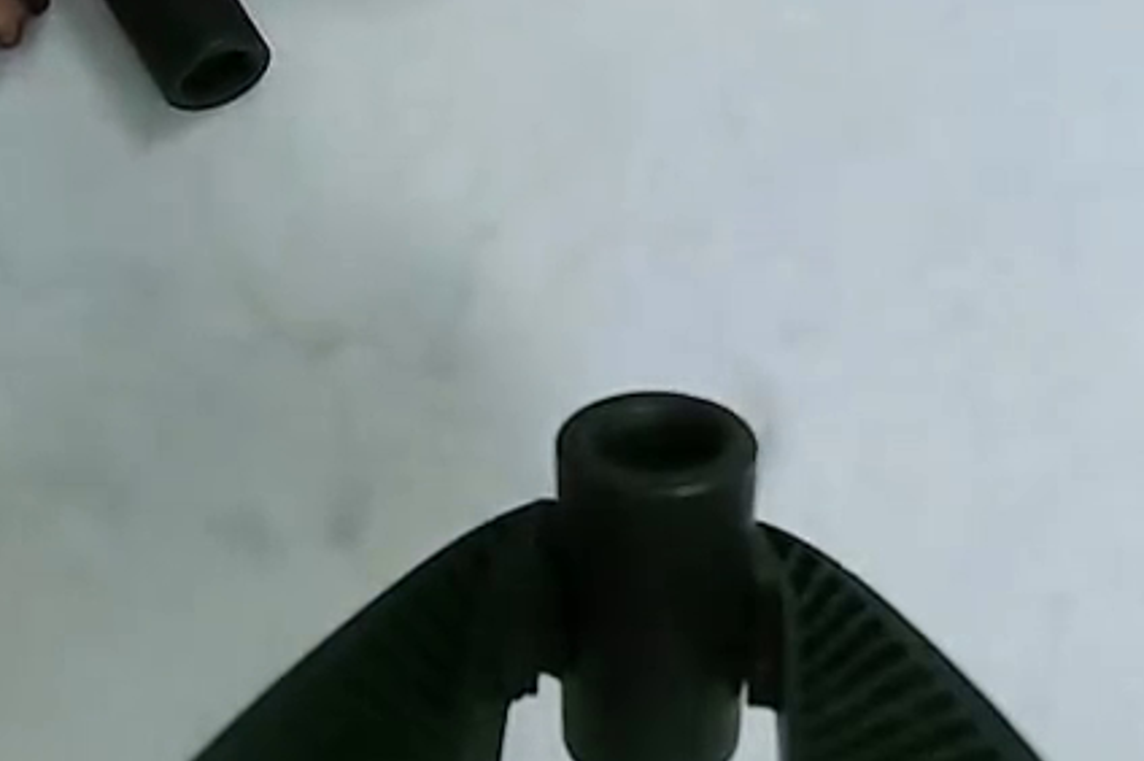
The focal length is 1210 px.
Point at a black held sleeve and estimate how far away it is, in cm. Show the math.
Pixel: (656, 592)
Edges: (563, 591), (763, 593)
Apparent size = sqrt((763 - 563)^2 + (593 - 591)^2) = 200 px
True size: about 2.1 cm
Depth = focal length * true size / apparent size = 1210 * 2.1 / 200 = 12.7 cm
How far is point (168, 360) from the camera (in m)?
0.20
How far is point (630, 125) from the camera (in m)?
0.20
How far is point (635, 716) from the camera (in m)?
0.13
